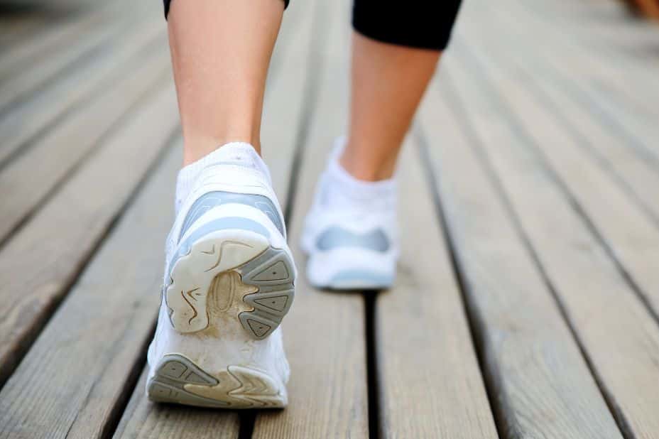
Which of the spot at 400,300 or the white ankle sock @ 216,158 is the shorter distance from the camera?
white ankle sock @ 216,158
nearer the camera? the shoe sole @ 213,386 or the spot at 44,230
shoe sole @ 213,386
Depth estimate for the white sneaker @ 224,289, please. In inches, please. Digits only.
32.2
What depth does the camera see the spot at 364,248 at? In inches, please. Digits only.
43.8
Tell me the distance from the viewpoint to the spot at 535,421. In inches, please. Digits only.
36.4
